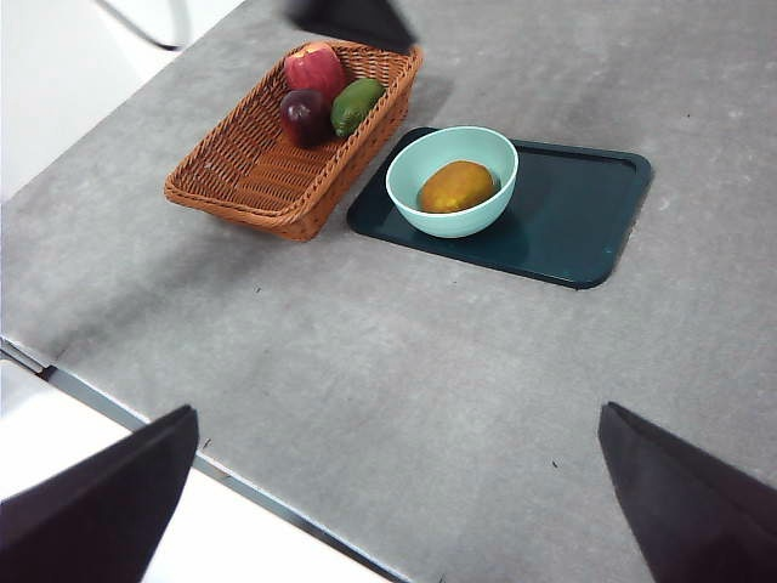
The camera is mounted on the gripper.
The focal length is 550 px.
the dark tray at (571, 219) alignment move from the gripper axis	right: 15.6 cm and down: 4.8 cm
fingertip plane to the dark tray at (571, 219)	38.0 cm
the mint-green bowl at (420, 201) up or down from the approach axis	down
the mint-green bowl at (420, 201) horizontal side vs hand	right
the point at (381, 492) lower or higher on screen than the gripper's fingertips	lower
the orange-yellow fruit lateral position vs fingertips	right: 5.3 cm
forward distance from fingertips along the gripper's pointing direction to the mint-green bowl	41.2 cm
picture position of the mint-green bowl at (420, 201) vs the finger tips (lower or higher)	higher
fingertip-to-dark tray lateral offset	right: 15.6 cm
